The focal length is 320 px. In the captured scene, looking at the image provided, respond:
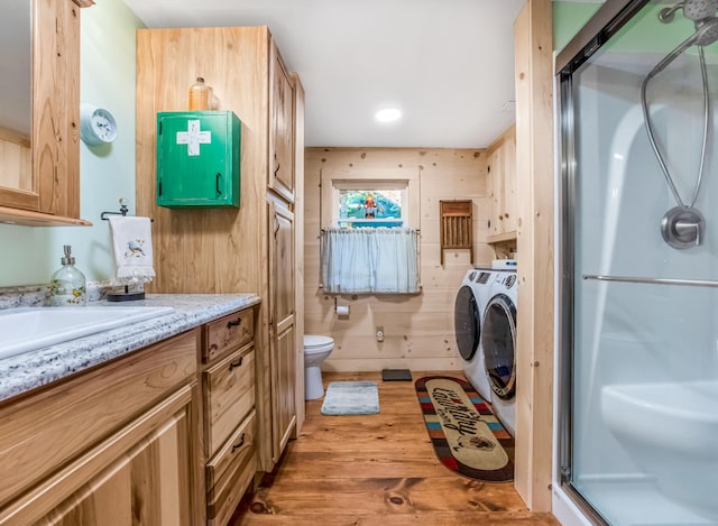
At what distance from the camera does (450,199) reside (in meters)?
3.20

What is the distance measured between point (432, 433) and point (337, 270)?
1.59 m

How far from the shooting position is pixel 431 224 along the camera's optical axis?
321 centimetres

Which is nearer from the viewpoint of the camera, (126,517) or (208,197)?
(126,517)

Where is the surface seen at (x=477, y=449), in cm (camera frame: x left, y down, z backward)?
(-67, 105, -182)

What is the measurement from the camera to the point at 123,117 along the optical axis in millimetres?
1472

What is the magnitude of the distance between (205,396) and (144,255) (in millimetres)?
698

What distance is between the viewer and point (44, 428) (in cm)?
55

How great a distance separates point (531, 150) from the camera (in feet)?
4.69

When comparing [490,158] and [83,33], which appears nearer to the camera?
[83,33]

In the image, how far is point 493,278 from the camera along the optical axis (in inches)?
90.8

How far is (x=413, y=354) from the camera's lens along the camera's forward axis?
318cm

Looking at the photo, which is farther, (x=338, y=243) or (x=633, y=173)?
(x=338, y=243)

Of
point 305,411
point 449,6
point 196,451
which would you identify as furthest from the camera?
point 305,411

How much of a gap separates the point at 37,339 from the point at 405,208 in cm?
295

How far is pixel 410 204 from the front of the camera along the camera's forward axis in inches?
126

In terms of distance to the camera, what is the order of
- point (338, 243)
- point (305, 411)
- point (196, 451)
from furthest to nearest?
1. point (338, 243)
2. point (305, 411)
3. point (196, 451)

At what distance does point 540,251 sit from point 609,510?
1.03 metres

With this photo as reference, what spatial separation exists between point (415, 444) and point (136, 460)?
1.52 metres

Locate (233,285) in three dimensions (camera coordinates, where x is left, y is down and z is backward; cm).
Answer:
(58, 10, -151)

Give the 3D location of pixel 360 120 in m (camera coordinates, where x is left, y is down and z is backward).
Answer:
(-0.01, -1.15, -2.61)

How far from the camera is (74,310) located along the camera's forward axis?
1055 millimetres

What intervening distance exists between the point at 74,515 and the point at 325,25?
196cm
